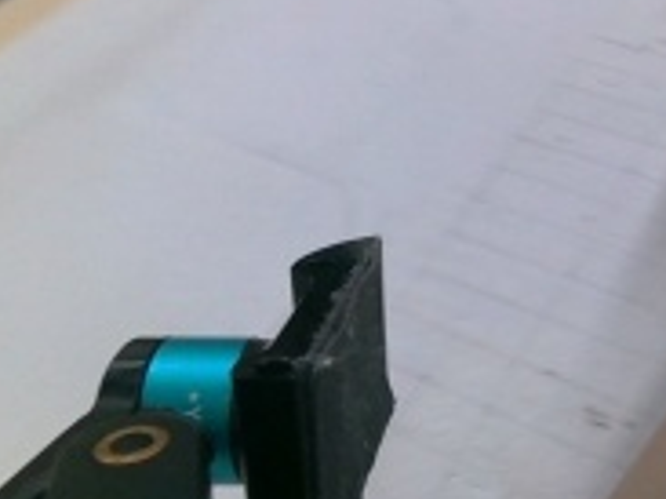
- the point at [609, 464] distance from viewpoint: 22.1 cm
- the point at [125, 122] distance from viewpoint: 37.3 cm
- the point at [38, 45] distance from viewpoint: 42.8 cm
